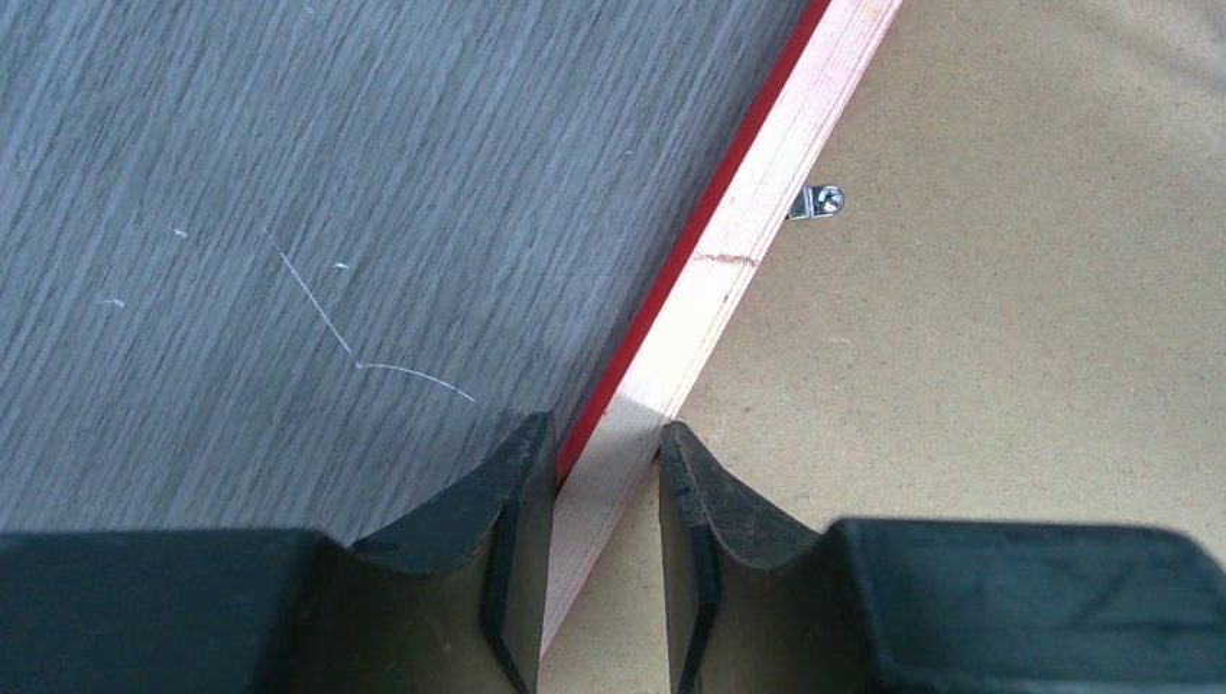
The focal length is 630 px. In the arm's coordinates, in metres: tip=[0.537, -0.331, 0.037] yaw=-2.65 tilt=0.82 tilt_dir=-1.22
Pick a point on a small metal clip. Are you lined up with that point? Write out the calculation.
Small metal clip: pixel (819, 201)
Where the gripper would land, going straight down: (601, 425)
Offset right in the image ≈ 0.053 m
Offset up in the image ≈ 0.054 m
Image right, in the arm's axes = (cos(yaw), sin(yaw)) = (cos(-2.65), sin(-2.65)) = (-0.882, -0.472)
Image up, in the arm's axes = (-sin(yaw), cos(yaw)) = (0.472, -0.882)
Move = offset right × image right + offset up × image up = 0.053 × (-0.882, -0.472) + 0.054 × (0.472, -0.882) = (-0.021, -0.073) m
Target = tip + move = (0.537, -0.331) + (-0.021, -0.073) = (0.516, -0.404) m
Length of the move = √((-0.021)² + (-0.073)²) = 0.076 m
Lined up (within 0.02 m)? 0.076 ≥ 0.02, so no
